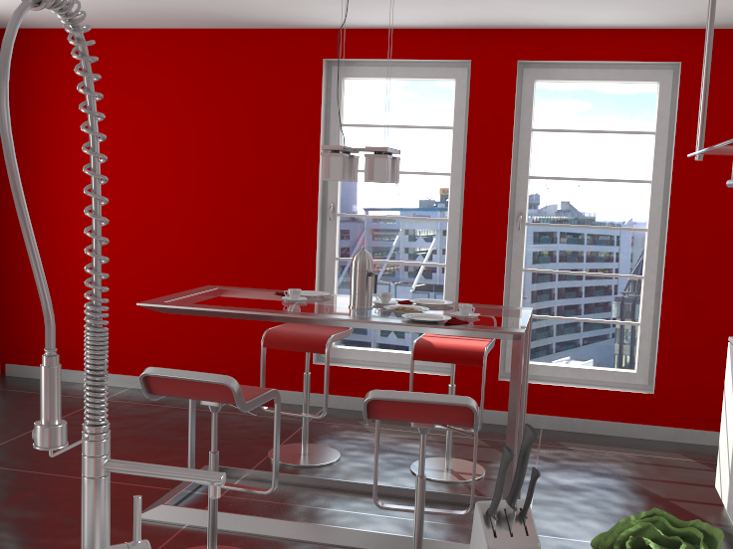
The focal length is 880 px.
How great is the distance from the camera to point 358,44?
594 centimetres

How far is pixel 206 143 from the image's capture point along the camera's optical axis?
6243 mm

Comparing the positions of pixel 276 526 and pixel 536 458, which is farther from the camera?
pixel 536 458

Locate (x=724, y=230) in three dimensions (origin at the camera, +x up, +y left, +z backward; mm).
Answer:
(276, -2233, -5512)

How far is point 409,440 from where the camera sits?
547 centimetres

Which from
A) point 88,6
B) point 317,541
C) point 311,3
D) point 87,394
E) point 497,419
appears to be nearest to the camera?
point 87,394

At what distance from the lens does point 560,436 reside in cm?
570

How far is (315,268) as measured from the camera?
20.1 feet

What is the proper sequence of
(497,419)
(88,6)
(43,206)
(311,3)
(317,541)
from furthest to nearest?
(43,206), (497,419), (88,6), (311,3), (317,541)

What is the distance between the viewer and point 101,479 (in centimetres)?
130

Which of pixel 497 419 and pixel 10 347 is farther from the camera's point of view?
pixel 10 347

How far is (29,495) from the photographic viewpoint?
426 cm

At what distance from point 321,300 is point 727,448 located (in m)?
2.10

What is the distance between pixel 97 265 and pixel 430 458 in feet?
13.2

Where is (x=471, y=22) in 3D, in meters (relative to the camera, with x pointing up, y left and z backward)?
(1.57, -0.66, -5.55)

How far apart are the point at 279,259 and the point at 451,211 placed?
125 cm

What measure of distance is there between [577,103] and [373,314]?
8.73 ft

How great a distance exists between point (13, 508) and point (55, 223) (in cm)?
296

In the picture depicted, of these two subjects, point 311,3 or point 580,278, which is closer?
point 311,3

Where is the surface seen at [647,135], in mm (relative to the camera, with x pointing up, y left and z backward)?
(890, -1805, -5685)

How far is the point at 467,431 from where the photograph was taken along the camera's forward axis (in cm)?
465

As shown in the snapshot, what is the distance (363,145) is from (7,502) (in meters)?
3.24

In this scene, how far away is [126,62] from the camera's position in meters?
6.32
